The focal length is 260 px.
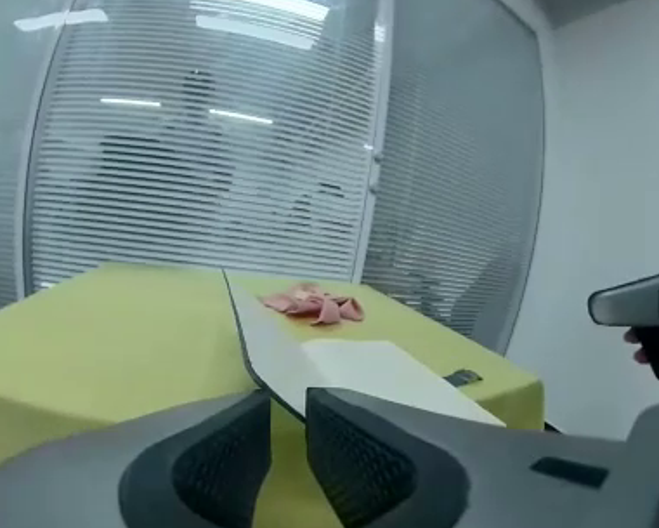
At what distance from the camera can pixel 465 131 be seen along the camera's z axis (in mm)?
965

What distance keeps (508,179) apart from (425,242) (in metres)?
0.596

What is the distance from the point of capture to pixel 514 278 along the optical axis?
1249 millimetres

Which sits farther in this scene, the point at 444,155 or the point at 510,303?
the point at 510,303

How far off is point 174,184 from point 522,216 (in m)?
1.511

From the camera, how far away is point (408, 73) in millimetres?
828

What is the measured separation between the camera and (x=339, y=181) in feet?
2.574

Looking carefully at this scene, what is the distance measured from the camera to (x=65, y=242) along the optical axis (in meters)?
0.499

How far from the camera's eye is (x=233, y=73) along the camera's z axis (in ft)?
1.983

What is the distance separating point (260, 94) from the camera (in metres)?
0.647

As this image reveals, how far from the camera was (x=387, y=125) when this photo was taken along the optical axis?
2.727 ft

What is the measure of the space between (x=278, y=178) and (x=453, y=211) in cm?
69.6

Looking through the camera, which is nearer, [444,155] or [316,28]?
[316,28]

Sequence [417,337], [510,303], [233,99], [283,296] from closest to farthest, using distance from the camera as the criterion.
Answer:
[417,337] < [283,296] < [233,99] < [510,303]

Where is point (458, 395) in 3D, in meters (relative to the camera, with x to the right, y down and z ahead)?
(0.143, 0.140, 0.259)

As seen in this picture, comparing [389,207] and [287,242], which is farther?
[389,207]

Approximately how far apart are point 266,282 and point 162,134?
1.607 feet

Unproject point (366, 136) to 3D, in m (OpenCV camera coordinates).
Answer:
(0.127, -0.407, 0.797)

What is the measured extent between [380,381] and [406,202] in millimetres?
759

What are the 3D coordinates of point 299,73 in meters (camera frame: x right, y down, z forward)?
(-0.074, -0.569, 0.677)

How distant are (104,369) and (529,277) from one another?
1702 millimetres

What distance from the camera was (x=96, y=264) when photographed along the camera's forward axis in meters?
0.546

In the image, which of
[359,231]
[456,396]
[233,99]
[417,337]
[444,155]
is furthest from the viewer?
[444,155]
